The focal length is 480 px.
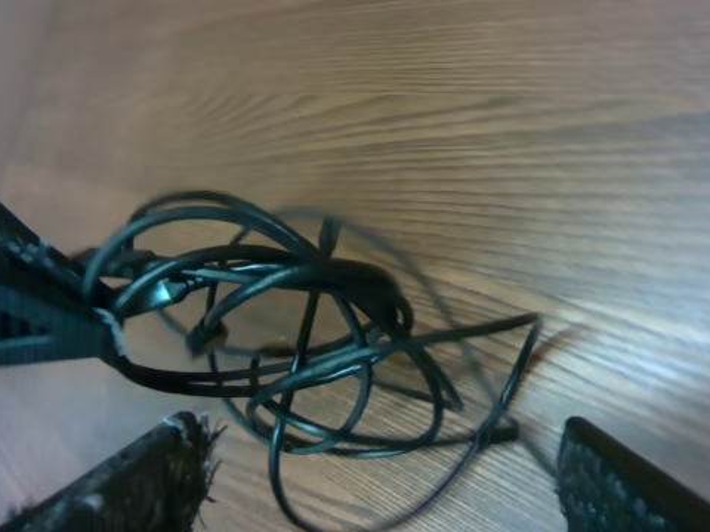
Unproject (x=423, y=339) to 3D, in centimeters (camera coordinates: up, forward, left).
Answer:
(-4.5, 29.5, -4.3)

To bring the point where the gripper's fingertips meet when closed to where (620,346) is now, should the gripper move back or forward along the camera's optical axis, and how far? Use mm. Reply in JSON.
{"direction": "forward", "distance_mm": 147}

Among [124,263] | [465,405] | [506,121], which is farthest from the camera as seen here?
[506,121]

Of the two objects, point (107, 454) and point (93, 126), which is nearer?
point (107, 454)

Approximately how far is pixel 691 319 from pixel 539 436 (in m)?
0.10

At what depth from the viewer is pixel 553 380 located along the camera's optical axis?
0.845 feet

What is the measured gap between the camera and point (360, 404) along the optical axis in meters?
0.32

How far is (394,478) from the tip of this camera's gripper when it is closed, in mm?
233

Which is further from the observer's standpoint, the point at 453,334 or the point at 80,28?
the point at 80,28

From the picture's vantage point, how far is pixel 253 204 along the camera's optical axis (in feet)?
1.43

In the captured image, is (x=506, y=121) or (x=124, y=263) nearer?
(x=124, y=263)

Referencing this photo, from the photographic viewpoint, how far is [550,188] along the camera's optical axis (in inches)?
11.00

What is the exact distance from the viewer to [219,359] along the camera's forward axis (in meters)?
0.42

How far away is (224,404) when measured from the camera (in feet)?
1.34

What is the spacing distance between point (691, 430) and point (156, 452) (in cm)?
24.2

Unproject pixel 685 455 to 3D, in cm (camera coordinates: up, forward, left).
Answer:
(-9.0, 21.6, -15.7)

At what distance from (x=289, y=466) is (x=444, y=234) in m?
0.20

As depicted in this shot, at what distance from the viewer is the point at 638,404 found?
9.11 inches

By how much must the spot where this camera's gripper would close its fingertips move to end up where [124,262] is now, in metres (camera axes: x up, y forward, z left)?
(0.036, 0.066, 0.081)

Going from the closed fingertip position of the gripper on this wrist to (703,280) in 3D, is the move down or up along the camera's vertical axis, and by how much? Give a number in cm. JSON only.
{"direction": "up", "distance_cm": 2.7}

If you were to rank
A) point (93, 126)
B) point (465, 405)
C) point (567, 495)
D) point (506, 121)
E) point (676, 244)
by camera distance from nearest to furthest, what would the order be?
point (567, 495) < point (676, 244) < point (465, 405) < point (506, 121) < point (93, 126)

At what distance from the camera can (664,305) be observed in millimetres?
233

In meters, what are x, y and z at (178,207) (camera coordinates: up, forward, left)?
(0.056, 0.474, 0.169)

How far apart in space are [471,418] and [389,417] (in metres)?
0.06

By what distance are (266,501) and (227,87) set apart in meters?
0.39

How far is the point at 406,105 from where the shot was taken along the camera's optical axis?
0.36m

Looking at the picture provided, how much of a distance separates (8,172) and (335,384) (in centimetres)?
75.9
